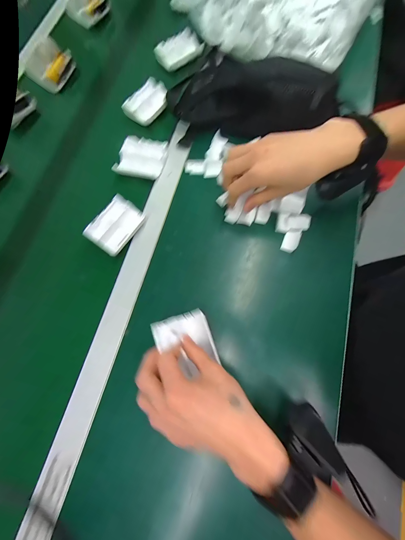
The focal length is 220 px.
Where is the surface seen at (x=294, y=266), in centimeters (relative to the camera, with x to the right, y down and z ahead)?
(17.3, -0.6, 41.0)

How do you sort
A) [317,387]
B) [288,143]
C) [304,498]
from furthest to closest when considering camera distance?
[317,387] → [288,143] → [304,498]

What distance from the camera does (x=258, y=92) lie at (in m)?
0.337

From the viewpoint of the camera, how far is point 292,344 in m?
0.392

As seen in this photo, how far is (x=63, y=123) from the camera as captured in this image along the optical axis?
2.149ft

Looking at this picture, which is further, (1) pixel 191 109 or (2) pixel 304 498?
(1) pixel 191 109

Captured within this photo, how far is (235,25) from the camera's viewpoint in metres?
0.399

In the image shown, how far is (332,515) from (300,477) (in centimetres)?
3.9

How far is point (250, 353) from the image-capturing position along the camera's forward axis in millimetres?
394

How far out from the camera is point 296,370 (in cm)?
36.8

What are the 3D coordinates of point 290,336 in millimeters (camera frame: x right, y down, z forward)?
(159, 122, 397)

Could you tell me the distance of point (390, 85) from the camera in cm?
63.6

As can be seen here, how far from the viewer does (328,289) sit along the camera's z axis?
389 millimetres

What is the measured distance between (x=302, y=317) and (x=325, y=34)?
0.477 metres

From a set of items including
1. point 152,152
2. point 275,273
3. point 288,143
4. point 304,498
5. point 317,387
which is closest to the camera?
point 304,498

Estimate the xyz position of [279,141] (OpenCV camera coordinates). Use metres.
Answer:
(0.093, -0.155, 0.263)

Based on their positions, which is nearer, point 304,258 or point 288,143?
point 288,143

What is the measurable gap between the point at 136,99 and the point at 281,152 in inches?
12.82

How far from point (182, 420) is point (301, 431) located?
11.7 centimetres

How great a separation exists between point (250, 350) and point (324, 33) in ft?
1.796

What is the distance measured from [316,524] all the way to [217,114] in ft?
1.706

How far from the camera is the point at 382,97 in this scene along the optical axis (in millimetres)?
656
